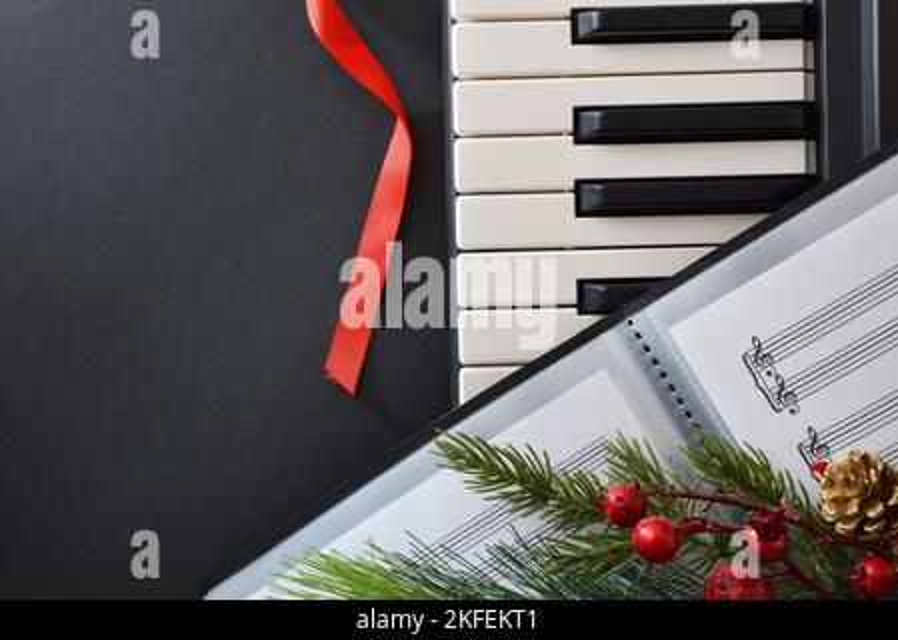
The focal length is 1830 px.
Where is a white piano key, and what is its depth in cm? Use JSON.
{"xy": [601, 57], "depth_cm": 76.9}
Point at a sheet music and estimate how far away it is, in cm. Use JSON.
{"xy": [481, 517], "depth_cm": 70.7}
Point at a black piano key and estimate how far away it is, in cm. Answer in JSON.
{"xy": [687, 195], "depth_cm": 76.8}
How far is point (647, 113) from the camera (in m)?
0.767
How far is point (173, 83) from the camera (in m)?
0.837
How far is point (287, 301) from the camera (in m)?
0.844
